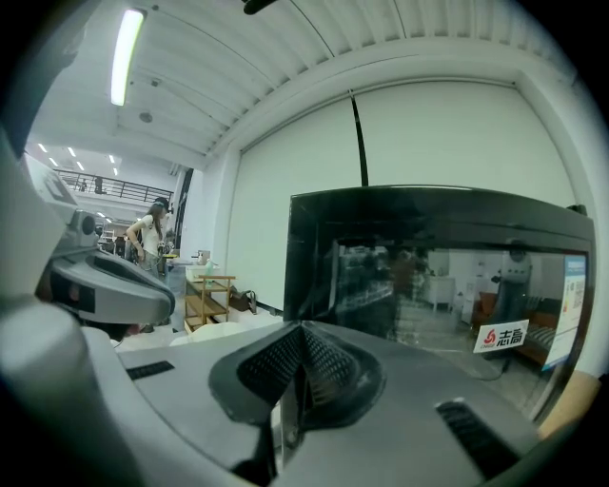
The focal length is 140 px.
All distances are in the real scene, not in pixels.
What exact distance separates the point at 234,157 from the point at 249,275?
171.0 centimetres

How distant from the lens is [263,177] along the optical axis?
58.75 inches

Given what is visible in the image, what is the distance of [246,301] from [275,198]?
1.08 metres

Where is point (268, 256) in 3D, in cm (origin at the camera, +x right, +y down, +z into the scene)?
(-33.8, 7.8, 134.3)

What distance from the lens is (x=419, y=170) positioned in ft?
2.32

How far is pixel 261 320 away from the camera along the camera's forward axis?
4.043 feet

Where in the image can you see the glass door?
(428, 276)

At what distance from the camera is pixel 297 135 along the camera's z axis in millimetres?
1268

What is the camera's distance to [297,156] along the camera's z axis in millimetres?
1241

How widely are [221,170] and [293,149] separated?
1.19 metres

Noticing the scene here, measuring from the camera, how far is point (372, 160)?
0.89 metres

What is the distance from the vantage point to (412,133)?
710mm

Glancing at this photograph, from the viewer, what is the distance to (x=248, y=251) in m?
1.52

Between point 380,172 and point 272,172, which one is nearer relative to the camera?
point 380,172

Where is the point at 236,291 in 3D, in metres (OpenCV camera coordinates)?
(-0.746, 0.477, 1.461)

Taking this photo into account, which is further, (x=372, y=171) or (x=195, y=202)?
(x=195, y=202)

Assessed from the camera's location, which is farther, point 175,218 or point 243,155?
point 175,218

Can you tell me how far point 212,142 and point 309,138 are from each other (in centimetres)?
193.7
